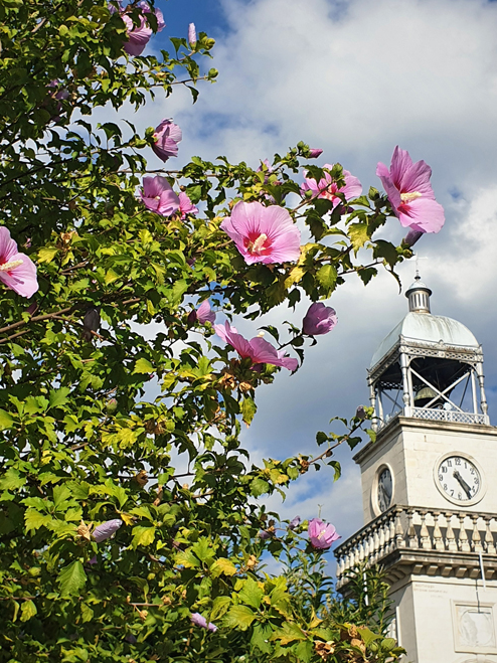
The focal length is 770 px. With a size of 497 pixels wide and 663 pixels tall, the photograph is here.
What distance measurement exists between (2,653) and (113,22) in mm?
3334

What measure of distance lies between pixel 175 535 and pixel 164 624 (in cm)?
43

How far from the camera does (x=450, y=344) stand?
91.1 ft

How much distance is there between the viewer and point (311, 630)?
269 cm

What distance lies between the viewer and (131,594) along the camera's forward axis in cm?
391

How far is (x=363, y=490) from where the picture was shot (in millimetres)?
30324

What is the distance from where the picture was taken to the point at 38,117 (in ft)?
12.4

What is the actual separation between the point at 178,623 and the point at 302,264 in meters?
2.35

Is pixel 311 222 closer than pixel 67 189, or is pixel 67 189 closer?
pixel 311 222

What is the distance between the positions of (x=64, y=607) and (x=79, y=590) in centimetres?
48

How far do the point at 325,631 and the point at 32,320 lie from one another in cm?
184

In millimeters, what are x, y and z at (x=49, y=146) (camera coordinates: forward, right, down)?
(4545, -1171, -1091)

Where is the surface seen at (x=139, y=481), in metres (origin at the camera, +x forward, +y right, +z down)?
(3.57, -0.50, 0.69)

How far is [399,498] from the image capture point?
27.0 metres

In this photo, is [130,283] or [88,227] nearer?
[130,283]

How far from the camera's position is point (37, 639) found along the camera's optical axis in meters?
4.05

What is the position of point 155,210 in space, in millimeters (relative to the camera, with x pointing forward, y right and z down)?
(4614, -557, -723)

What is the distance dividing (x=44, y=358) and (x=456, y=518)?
23667 millimetres

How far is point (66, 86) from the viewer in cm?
434

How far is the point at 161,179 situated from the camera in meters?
4.58

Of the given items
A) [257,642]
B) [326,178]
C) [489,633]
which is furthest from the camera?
[489,633]

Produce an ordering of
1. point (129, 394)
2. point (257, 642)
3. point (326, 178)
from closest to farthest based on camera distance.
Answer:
point (257, 642), point (326, 178), point (129, 394)

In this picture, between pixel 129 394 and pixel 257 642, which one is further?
pixel 129 394
